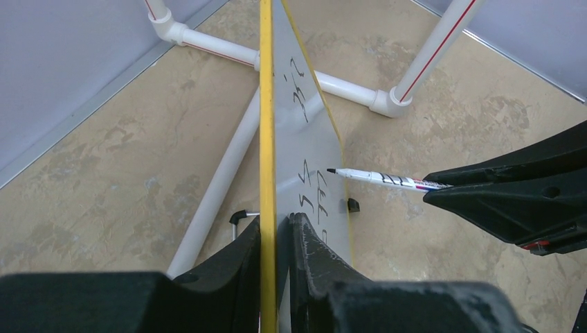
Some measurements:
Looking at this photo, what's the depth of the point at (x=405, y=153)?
44.9cm.
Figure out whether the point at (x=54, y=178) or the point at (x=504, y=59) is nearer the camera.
The point at (x=54, y=178).
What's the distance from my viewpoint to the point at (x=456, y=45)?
53.0cm.
